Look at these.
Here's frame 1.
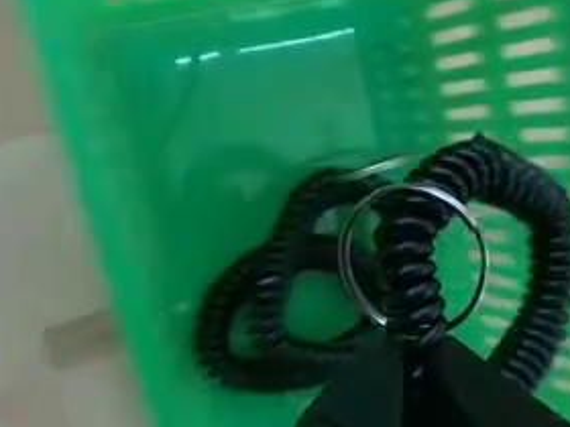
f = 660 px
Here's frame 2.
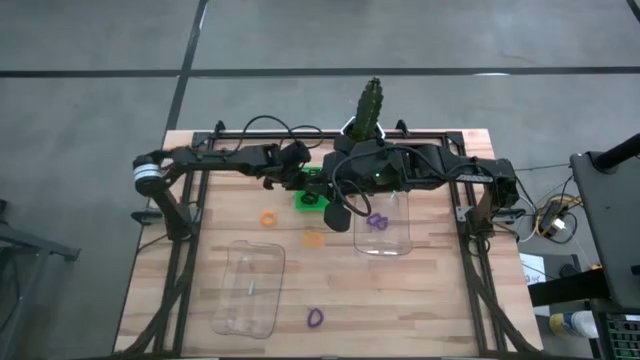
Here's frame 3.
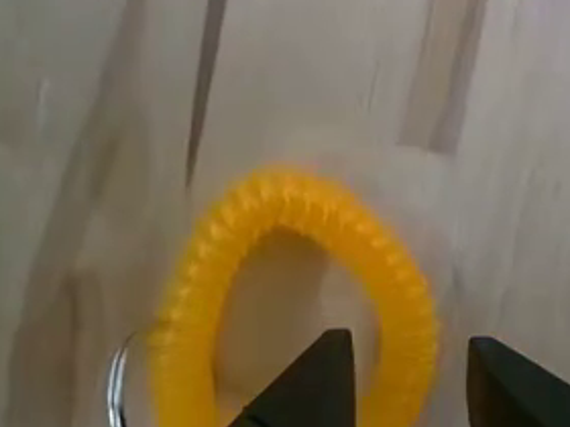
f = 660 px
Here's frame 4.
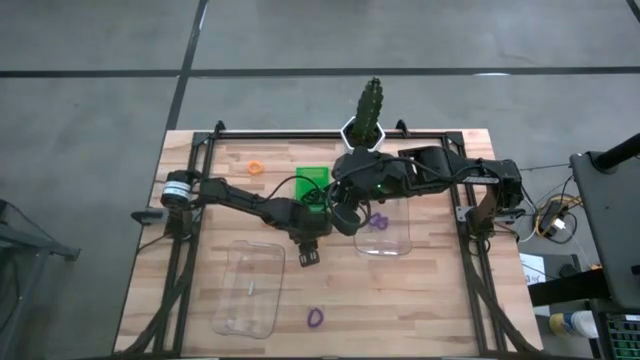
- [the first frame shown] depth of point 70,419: 19 centimetres
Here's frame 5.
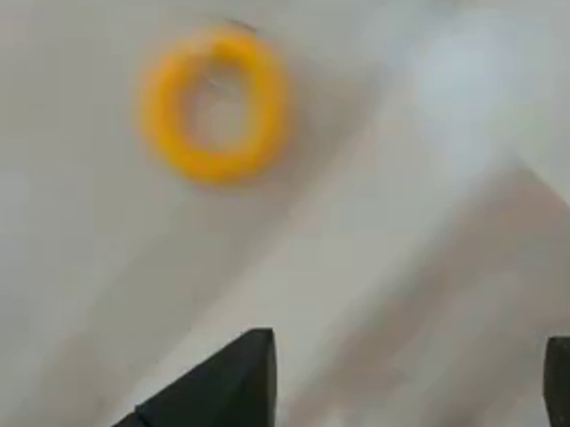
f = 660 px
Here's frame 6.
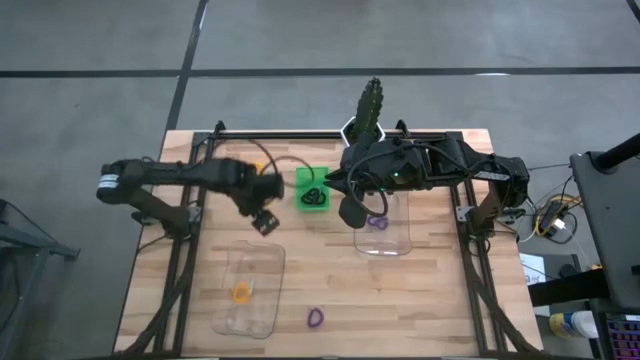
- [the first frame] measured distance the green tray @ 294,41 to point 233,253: 6 centimetres
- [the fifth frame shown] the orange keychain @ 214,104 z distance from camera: 26 centimetres
